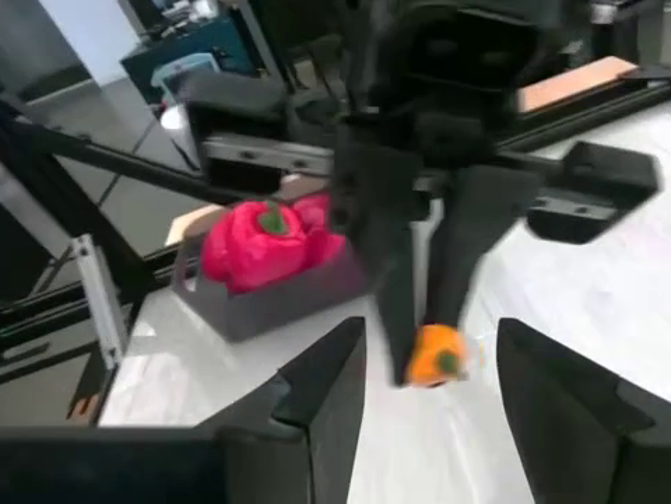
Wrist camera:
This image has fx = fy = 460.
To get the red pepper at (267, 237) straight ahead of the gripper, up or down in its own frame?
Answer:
down
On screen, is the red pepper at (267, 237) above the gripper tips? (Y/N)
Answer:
Y
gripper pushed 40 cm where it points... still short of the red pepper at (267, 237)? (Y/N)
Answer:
N
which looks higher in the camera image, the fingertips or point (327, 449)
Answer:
the fingertips
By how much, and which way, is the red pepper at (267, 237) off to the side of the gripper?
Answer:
12.2 cm left
